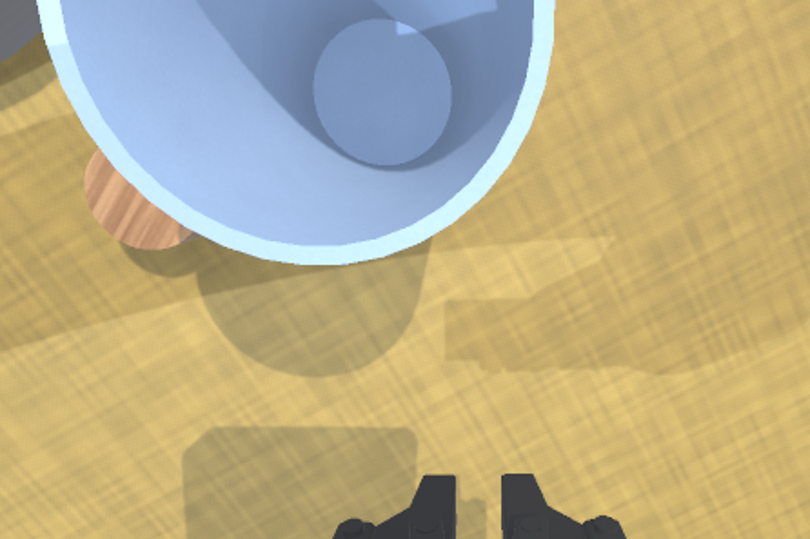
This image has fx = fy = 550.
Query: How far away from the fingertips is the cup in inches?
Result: 4.9 in
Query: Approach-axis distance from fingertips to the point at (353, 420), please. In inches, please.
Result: 2.8 in
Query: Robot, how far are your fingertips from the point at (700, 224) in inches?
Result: 5.0 in
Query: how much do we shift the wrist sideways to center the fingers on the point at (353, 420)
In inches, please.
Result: Left 1.9 in
